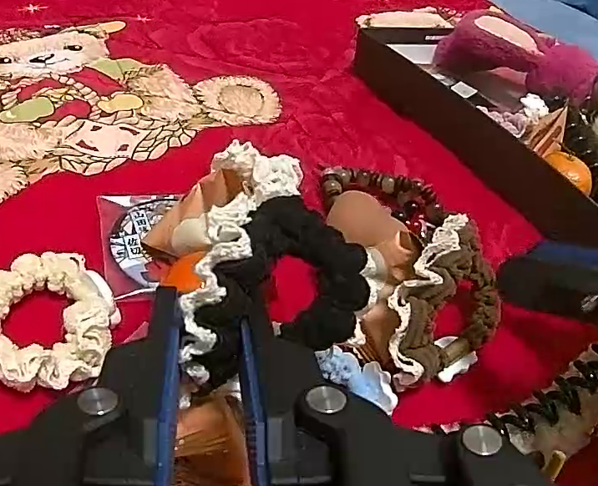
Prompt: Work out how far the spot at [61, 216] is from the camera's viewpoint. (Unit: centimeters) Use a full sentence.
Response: The spot at [61, 216] lies at roughly 22.1 centimetres from the camera.

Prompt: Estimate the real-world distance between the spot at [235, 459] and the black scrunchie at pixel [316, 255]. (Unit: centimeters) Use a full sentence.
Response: The direct distance between the spot at [235, 459] and the black scrunchie at pixel [316, 255] works out to 6.0 centimetres.

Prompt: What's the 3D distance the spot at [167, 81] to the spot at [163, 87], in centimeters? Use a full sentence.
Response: Measured point to point, the spot at [167, 81] and the spot at [163, 87] are 0.9 centimetres apart.

